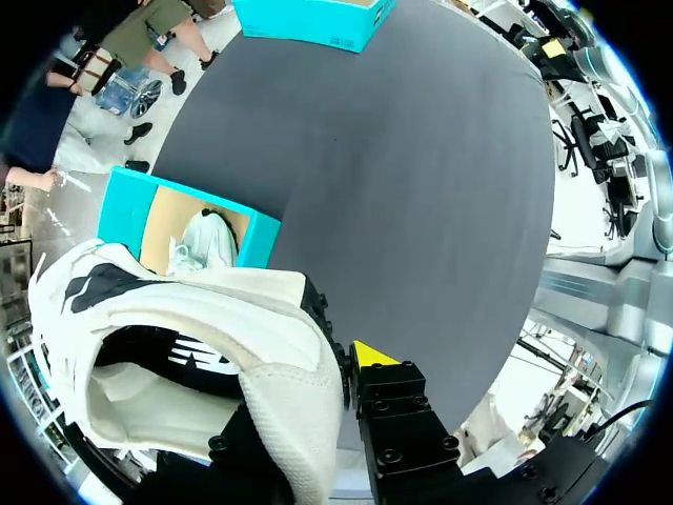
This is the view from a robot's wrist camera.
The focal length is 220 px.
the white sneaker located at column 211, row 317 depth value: 2.7 inches.
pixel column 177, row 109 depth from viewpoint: 12.4 inches.
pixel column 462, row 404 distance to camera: 17.4 inches.
